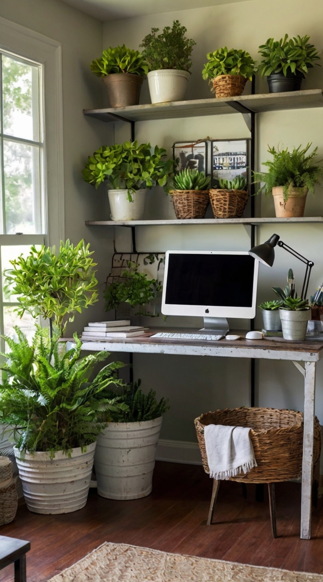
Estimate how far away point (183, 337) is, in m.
3.19
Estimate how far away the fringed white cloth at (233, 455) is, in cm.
284.8
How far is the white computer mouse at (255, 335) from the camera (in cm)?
311.9
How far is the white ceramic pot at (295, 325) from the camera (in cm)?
300.8
